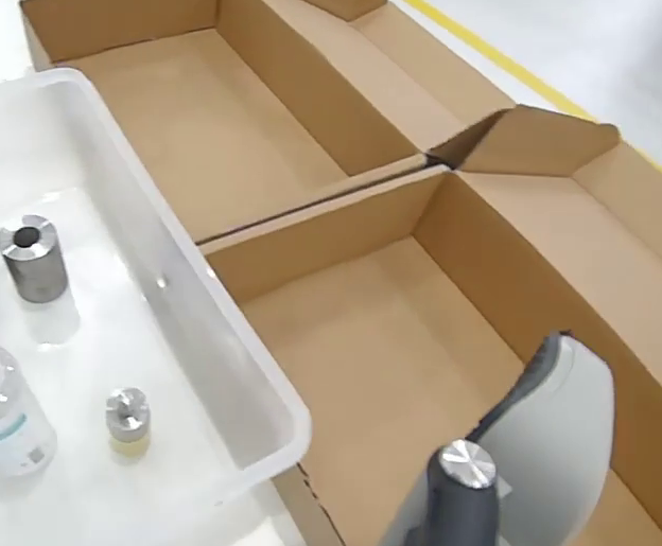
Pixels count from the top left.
1. If I'm looking through this camera, how far away is point (119, 240)? (Unit: cm) Reply in plain English.
It's about 36 cm away.
2. What is the depth value of point (381, 152)? (Unit: cm) Reply in plain English.
Depth: 43 cm.
3. Compare the depth of point (645, 121) and point (36, 417). Which is farther? Reply in plain English.
Point (645, 121) is farther.
4. Can you estimate how far point (36, 417) is from point (643, 346)? (Unit: cm) Reply in plain English.
36 cm
5. Measure the straight-line distance from point (560, 137) to point (645, 121). (Unit: cm) Reply in plain English.
They're about 177 cm apart.
6. At what distance from the camera does point (450, 55) appear? (Unit: cm) Reply in plain English.
64 cm, roughly.
7. Find the depth of point (560, 137). (Unit: cm) Reply in plain English.
47 cm.
8. What depth does the camera see point (643, 346) at? (Unit: cm) Reply in plain English.
34 cm, roughly.
